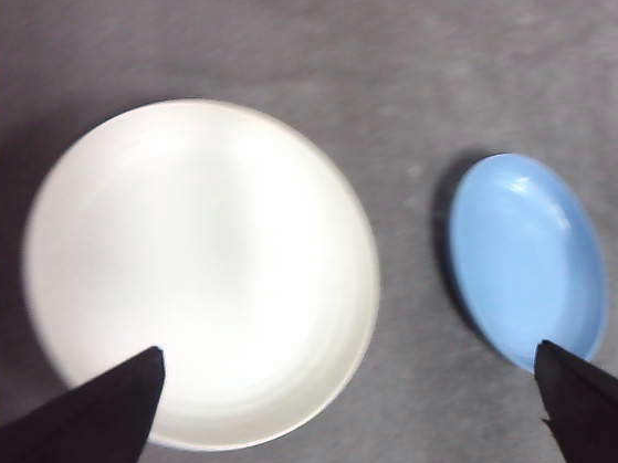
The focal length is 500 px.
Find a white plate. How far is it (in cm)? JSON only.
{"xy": [201, 271], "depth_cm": 30.5}
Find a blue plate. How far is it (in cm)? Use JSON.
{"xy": [529, 256], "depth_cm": 46.5}
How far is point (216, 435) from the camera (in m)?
0.27
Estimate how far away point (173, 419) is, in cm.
26.6
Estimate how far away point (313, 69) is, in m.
0.40
